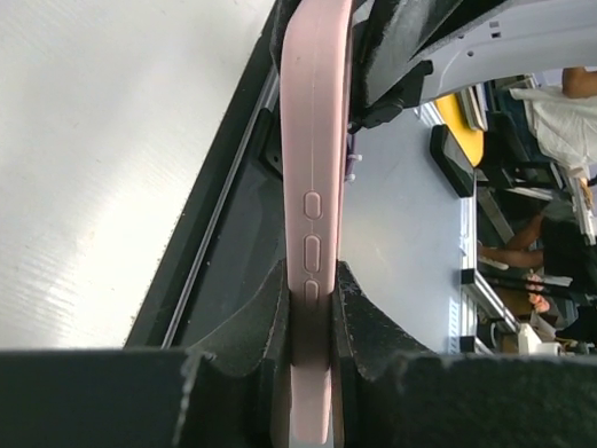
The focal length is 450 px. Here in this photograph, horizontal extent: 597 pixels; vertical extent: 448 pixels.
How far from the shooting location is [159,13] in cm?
36.8

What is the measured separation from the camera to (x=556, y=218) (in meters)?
2.708

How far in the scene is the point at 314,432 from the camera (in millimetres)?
135

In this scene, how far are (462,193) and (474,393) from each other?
87.4 centimetres

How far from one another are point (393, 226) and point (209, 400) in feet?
1.934

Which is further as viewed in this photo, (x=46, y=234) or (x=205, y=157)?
(x=205, y=157)

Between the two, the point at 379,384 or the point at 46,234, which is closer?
the point at 379,384

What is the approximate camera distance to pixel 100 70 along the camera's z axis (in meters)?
0.317

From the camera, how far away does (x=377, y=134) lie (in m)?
0.631

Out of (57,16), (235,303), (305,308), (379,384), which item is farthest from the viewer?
(235,303)

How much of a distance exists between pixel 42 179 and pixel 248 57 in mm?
246

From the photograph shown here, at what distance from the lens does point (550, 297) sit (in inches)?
109.82

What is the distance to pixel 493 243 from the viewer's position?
306.7cm

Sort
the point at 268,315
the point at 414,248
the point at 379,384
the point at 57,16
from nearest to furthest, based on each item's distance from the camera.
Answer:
the point at 379,384 → the point at 268,315 → the point at 57,16 → the point at 414,248

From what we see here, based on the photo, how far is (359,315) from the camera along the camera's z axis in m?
0.095

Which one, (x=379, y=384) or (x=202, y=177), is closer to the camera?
(x=379, y=384)

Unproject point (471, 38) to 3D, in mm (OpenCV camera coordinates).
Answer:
(155, -166, 391)

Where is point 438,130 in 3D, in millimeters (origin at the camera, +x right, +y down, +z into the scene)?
(251, -169, 795)

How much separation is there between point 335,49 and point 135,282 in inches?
10.23

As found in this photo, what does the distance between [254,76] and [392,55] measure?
0.343m

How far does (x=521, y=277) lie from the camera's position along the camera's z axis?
2880mm

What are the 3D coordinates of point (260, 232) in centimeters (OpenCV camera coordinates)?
(-3.4, 0.7, 40.7)

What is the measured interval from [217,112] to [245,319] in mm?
330
